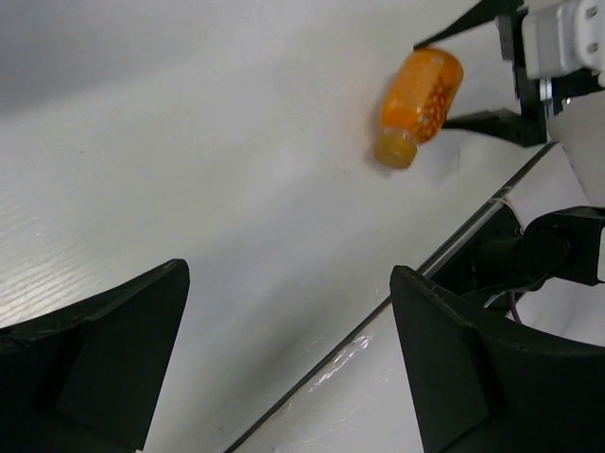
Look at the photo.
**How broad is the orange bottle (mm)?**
approx. 63 millimetres

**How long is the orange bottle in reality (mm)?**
approx. 122 millimetres

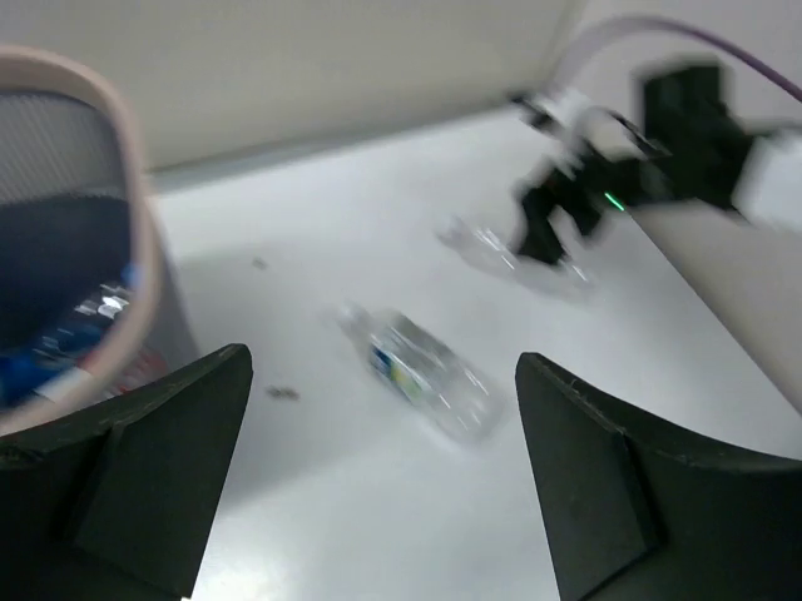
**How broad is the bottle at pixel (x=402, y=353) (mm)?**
approx. 66 millimetres

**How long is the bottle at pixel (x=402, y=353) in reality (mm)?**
approx. 213 millimetres

